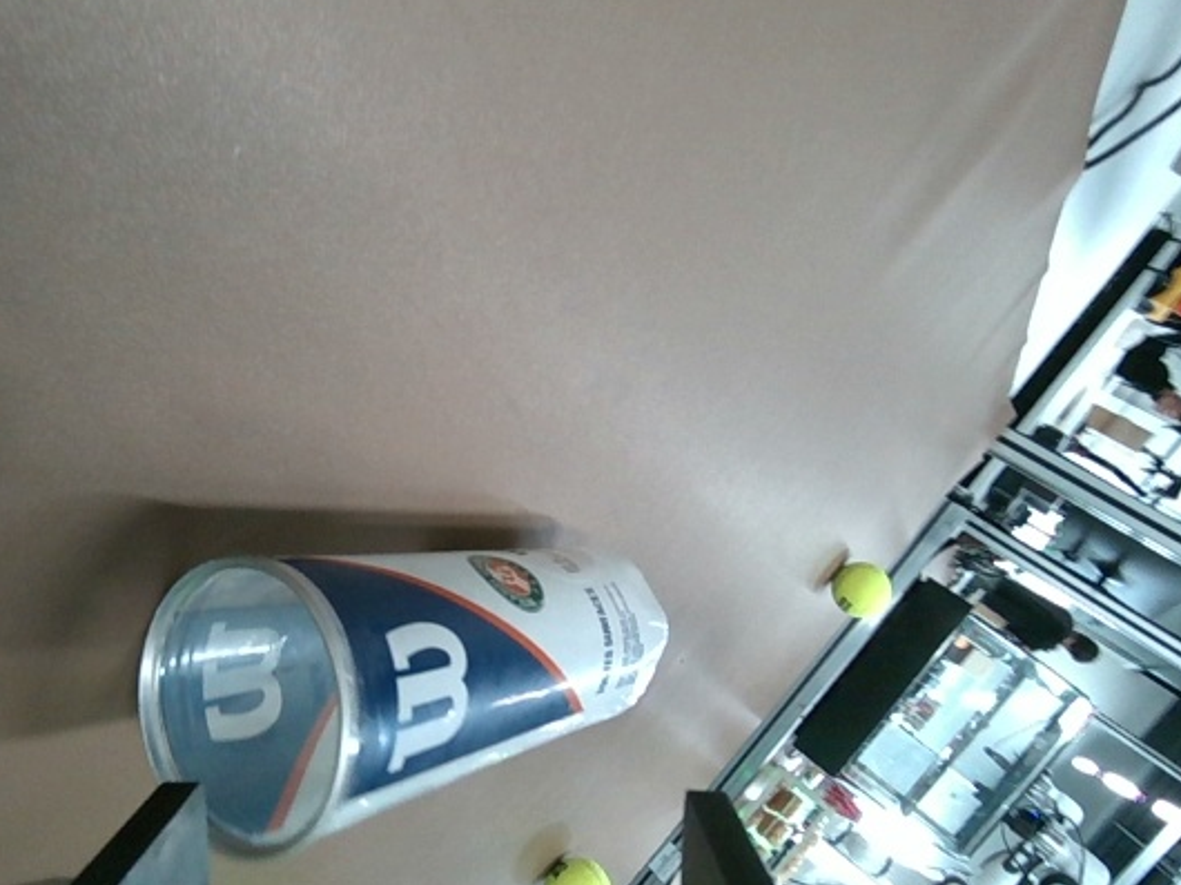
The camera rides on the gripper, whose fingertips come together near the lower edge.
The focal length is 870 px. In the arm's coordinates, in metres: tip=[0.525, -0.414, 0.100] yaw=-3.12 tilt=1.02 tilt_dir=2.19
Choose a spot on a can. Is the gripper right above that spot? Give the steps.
Can: at (252, 696)
Where the gripper would land: (163, 525)
Error right in the image ≈ -0.002 m
Error up in the image ≈ -0.057 m
Image right, in the arm's axes = (cos(yaw), sin(yaw)) = (cos(-3.12), sin(-3.12)) = (-1.000, -0.022)
Image up, in the arm's axes = (-sin(yaw), cos(yaw)) = (0.022, -1.000)
Move = error right * image right + error up * image up = -0.002 * (-1.000, -0.022) + (-0.057) * (0.022, -1.000) = (0.001, 0.057) m
Target = tip + move = (0.525, -0.414) + (0.001, 0.057) = (0.526, -0.357) m
Distance to move = sqrt(0.001^2 + 0.057^2) = 0.057 m
Lined up (within 0.02 m)? 0.057 >= 0.02, so no
